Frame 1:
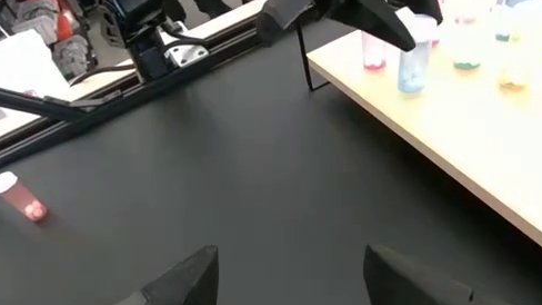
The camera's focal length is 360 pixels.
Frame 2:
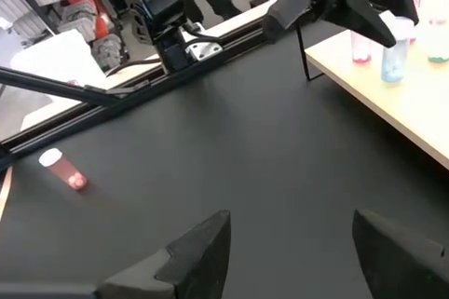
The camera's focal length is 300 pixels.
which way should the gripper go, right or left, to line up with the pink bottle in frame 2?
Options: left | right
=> left
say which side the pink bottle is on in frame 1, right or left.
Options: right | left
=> left
